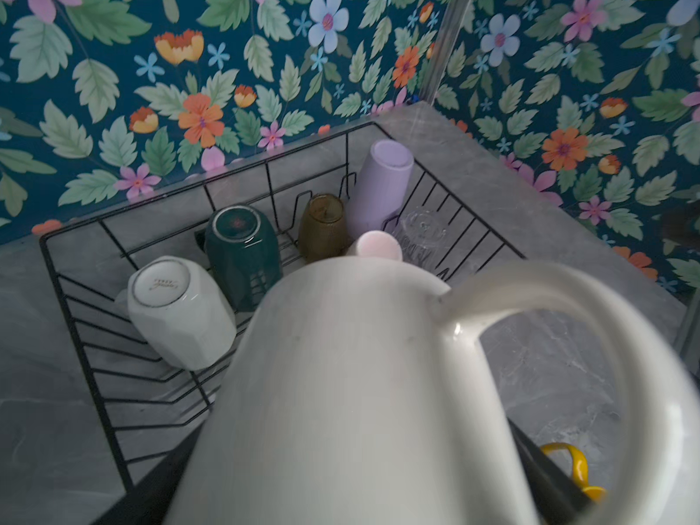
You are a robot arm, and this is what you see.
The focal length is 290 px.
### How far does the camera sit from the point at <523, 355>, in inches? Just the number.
16.9

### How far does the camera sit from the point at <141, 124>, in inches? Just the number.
17.5

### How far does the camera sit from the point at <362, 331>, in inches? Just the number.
2.7

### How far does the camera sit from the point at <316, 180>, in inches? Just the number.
22.1

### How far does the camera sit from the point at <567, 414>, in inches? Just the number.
15.5

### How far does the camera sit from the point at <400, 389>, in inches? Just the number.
2.3

